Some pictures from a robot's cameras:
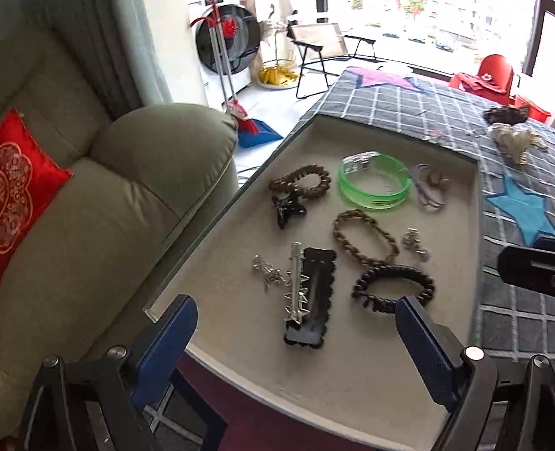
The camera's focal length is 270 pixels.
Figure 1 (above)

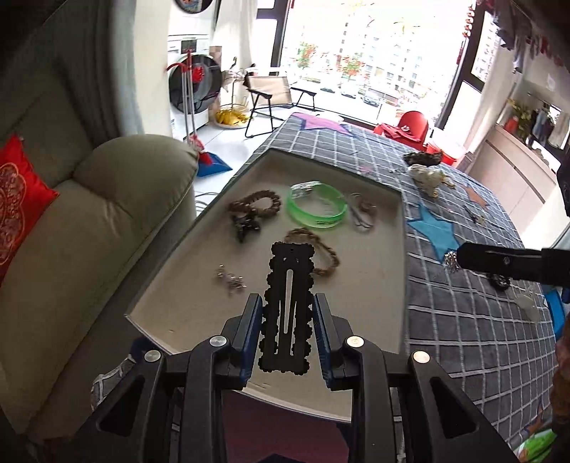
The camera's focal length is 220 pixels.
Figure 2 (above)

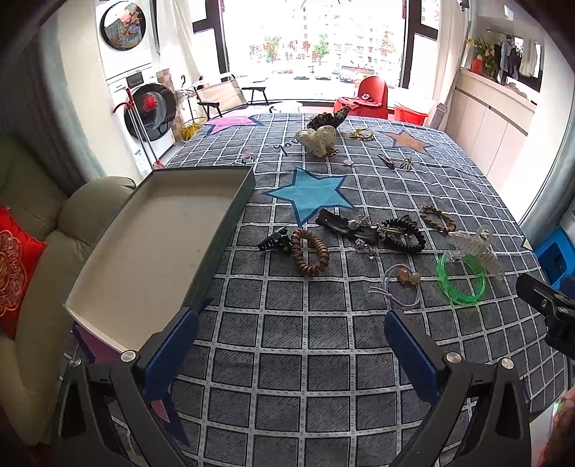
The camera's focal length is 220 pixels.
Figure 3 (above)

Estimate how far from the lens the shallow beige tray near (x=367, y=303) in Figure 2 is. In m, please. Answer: 0.20 m
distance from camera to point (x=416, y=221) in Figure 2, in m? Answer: 0.31 m
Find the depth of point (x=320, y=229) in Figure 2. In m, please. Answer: 0.26 m
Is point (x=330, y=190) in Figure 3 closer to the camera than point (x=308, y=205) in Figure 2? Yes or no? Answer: no
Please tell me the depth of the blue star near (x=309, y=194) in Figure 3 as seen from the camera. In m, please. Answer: 0.32 m
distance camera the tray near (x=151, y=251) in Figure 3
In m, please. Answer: 0.26 m
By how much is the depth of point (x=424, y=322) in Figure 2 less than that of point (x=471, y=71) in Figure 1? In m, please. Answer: 1.24 m
